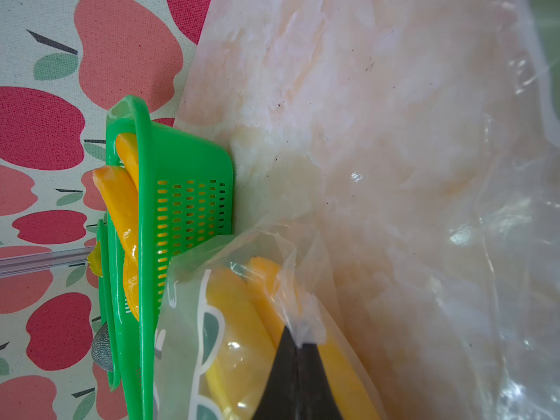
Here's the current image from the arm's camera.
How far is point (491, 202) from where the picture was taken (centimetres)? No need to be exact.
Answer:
Somewhere near 10 cm.
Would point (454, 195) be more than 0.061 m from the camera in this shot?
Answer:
Yep.
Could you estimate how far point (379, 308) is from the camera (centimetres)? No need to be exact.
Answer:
It's roughly 14 cm from the lens.
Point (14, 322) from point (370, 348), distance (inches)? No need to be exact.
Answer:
approx 37 in
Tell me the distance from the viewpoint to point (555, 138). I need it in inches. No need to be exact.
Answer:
That's 3 in.
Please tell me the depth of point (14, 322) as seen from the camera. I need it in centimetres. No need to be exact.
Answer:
Close to 67 cm.
